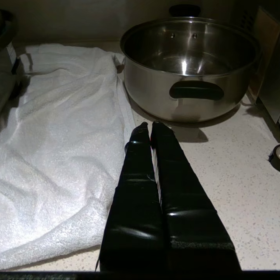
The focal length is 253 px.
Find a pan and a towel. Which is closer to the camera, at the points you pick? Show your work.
Pan: at (190, 67), depth ≈ 55.3 cm
Towel: at (46, 155), depth ≈ 41.0 cm
Comparison: 41.0 < 55.3
Closer: towel
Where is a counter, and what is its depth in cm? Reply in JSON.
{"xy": [272, 218], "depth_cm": 33.2}
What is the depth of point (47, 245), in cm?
28.8
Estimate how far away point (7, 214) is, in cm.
33.5
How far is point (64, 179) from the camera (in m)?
0.374
